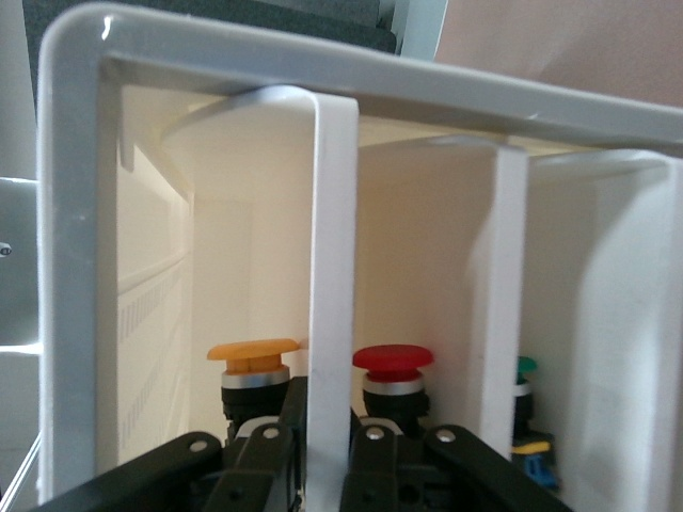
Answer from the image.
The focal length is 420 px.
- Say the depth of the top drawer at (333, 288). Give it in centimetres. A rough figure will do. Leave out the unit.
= 11
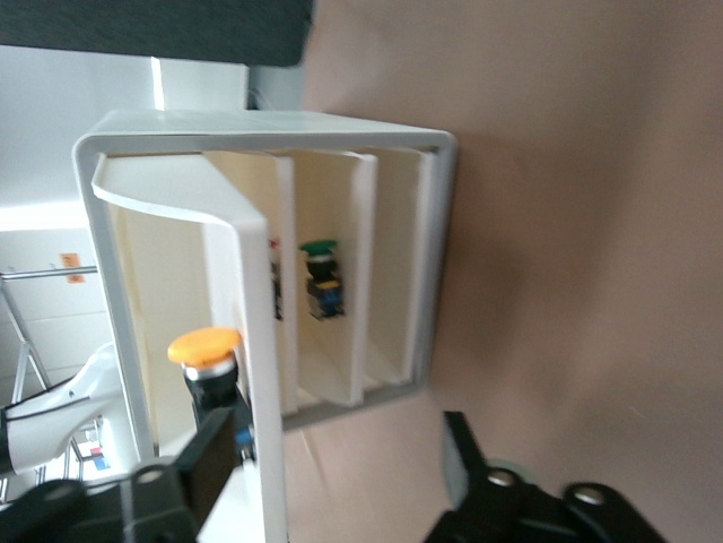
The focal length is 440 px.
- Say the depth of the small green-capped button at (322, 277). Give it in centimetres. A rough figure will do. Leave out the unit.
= 44
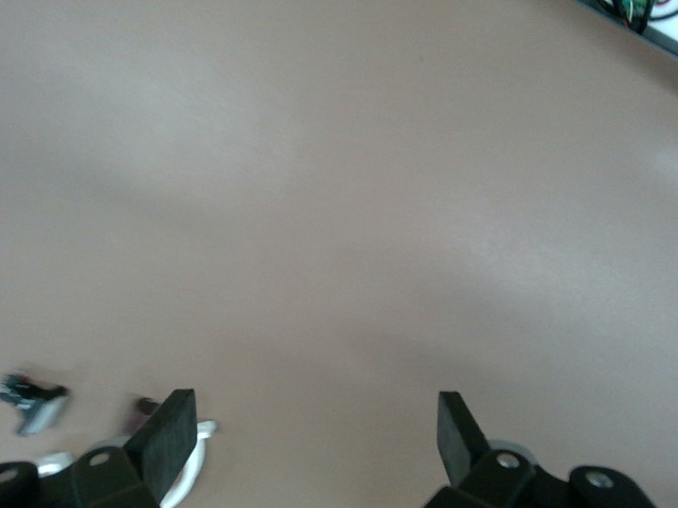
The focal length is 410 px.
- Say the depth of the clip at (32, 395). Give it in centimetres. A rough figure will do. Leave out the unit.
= 45
